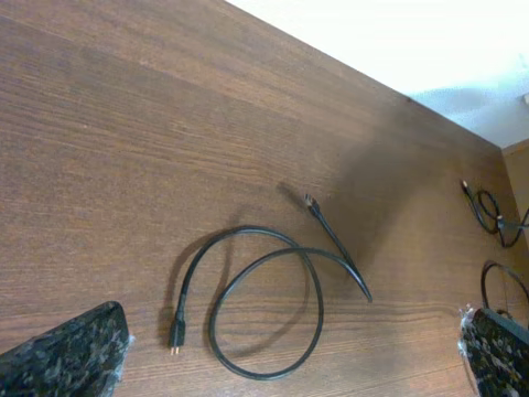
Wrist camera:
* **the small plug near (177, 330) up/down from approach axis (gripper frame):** down: 16.5 cm
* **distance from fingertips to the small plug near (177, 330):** 25.2 cm
